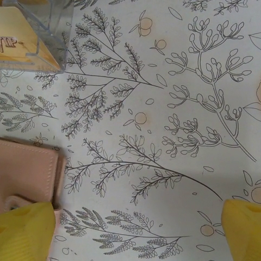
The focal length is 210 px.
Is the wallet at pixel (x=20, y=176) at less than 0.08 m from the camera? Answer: no
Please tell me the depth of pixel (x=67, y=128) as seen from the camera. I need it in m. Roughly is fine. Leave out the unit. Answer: 0.18
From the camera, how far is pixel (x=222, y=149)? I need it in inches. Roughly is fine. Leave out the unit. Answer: 5
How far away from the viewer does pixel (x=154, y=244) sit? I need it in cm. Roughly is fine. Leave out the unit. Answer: 15
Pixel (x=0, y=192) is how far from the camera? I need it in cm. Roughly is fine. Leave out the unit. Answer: 18
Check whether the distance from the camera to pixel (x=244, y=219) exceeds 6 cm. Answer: yes
